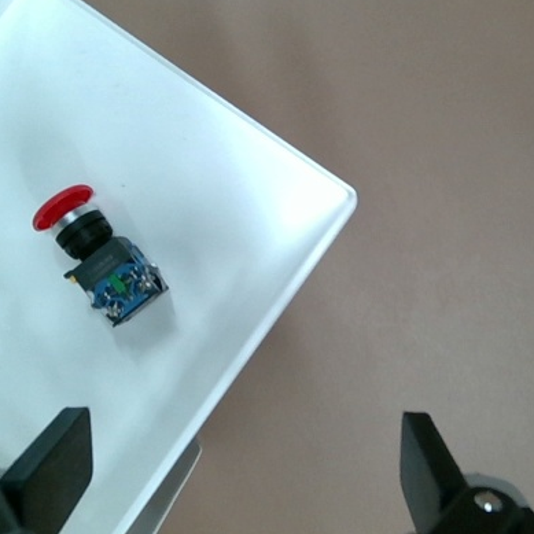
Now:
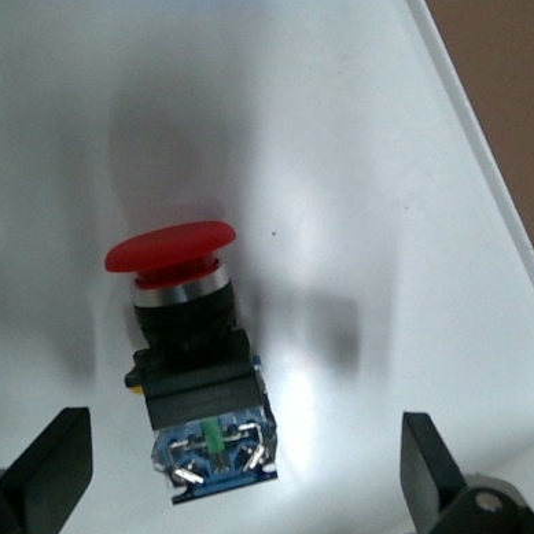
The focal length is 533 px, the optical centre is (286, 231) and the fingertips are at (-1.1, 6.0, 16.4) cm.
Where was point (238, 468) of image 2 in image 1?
[137, 294]
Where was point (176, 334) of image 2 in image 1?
[74, 240]
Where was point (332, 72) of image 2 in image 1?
[114, 94]
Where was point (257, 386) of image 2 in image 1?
[123, 246]
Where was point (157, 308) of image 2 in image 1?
[62, 231]
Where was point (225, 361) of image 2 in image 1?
[104, 242]
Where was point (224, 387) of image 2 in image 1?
[108, 255]
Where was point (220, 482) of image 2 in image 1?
[131, 305]
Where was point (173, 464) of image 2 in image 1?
[105, 307]
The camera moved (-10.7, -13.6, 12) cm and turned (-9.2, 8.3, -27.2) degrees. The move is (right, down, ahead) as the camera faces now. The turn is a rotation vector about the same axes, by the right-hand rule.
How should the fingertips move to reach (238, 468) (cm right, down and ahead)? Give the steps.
In image 1: (137, 294)
Lens distortion: small
Without the rotation = (137, 294) rotated by (9.2, -8.3, 27.2) degrees = (59, 114)
Disparity in y = 114 - 468 = -354 px
Pixels from centre = 114 - 231 = -117 px
Depth = (focal length × move down - pixels from centre × move ahead) / disparity = (533 × (-13.6) - (-117) × 12) / (-354) = (-7248.8 - (-1404)) / (-354) = -5844.8 / (-354) = 16.5 cm
Right of the camera = (x - centre x) × depth / focal length = (238 - 286) × 16.5 / 533 = -1.5 cm
Down from the camera = (y - centre y) × depth / focal length = (468 - 231) × 16.5 / 533 = 7.3 cm
From the fingertips = (right, down, depth) - fingertips = (-1.5, 7.3, 16.5) - (-1.1, 6.0, 16.4) = (-0.4, 1.3, 0.1) cm
Between the fingers? maybe
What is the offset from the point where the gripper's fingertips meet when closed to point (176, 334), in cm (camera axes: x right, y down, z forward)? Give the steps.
In image 1: (74, 240)
Lens distortion: small
Without the rotation = (74, 240) rotated by (9.2, -8.3, 27.2) degrees = (17, 27)
Disparity in y = 27 - 334 = -307 px
Pixels from centre = 27 - 231 = -204 px
Depth = (focal length × move down - pixels from centre × move ahead) / disparity = (533 × (-13.6) - (-204) × 12) / (-307) = (-7248.8 - (-2448)) / (-307) = -4800.8 / (-307) = 15.6 cm
Right of the camera = (x - centre x) × depth / focal length = (176 - 286) × 15.6 / 533 = -3.2 cm
Down from the camera = (y - centre y) × depth / focal length = (334 - 231) × 15.6 / 533 = 3.0 cm
From the fingertips = (right, down, depth) - fingertips = (-3.2, 3.0, 15.6) - (-1.1, 6.0, 16.4) = (-2.1, -3.0, -0.8) cm
Between the fingers? no
